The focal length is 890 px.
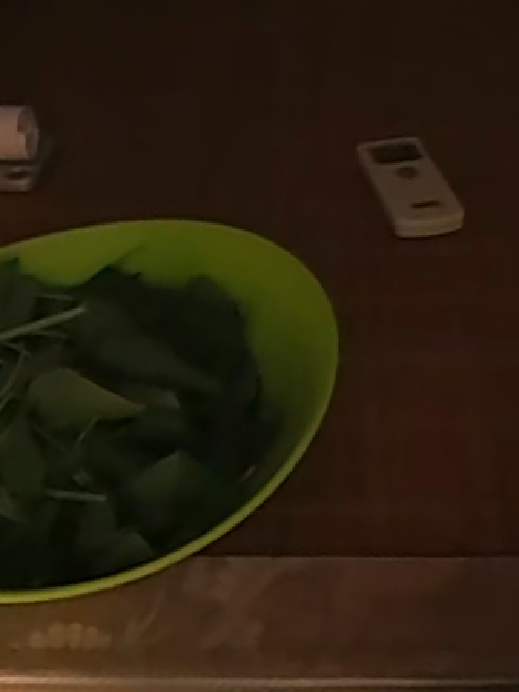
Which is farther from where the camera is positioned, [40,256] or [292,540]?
[40,256]

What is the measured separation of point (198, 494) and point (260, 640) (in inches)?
3.28

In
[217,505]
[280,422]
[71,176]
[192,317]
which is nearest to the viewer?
[217,505]

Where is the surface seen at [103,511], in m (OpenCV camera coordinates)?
(-0.076, 0.080, 0.429)

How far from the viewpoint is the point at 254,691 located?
1.467 ft

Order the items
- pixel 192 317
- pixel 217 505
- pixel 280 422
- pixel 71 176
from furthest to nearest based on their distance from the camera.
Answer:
1. pixel 71 176
2. pixel 192 317
3. pixel 280 422
4. pixel 217 505

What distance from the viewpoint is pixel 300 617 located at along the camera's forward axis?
18.09 inches

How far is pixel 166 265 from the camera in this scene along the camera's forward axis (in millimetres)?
570

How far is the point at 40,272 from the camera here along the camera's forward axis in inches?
22.61

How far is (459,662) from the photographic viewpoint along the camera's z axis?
1.444ft

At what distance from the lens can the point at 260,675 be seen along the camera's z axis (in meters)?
0.44

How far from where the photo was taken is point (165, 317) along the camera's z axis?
53.1cm

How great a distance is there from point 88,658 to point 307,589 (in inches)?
4.64

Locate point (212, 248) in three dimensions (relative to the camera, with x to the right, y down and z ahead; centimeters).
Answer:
(-3.0, -6.1, 55.6)

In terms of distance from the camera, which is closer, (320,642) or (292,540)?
(320,642)

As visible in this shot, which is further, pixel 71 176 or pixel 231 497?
pixel 71 176

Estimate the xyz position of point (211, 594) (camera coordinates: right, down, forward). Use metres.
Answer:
(-0.026, 0.131, 0.472)

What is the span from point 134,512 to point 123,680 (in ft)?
0.29

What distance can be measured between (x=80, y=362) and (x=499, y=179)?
73.3cm

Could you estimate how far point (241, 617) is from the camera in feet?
1.52

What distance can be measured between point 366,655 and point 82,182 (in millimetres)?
523

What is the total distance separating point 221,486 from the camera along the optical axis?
0.44m

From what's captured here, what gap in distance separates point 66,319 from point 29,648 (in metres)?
0.18
